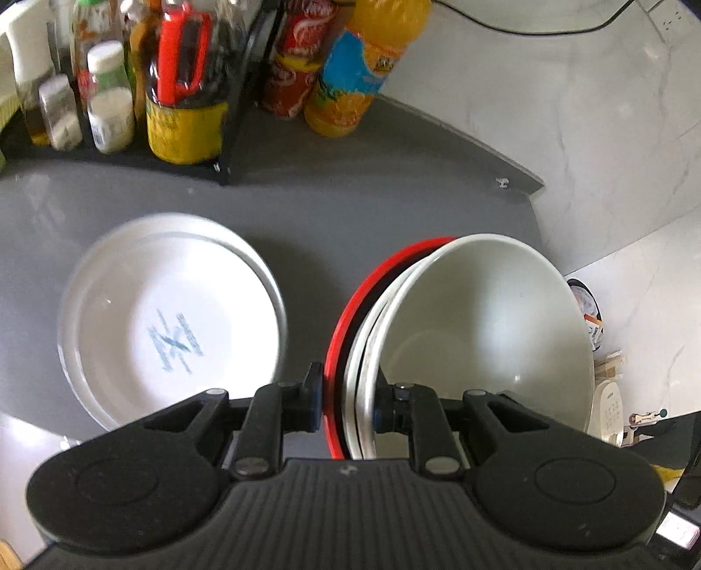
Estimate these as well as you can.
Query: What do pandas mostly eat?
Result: Pandas mostly eat bamboo.
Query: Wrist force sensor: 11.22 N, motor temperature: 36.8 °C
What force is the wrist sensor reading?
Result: It reads 11.22 N.
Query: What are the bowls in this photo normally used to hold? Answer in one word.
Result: Food
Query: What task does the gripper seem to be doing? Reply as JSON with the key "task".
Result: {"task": "handling a stack of bowls over a counter"}
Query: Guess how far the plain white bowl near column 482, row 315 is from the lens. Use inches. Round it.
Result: 7 in
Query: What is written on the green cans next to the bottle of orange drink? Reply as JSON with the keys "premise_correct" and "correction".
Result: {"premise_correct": false, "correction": "The cans next to the bottle of orange drink are red, not green."}
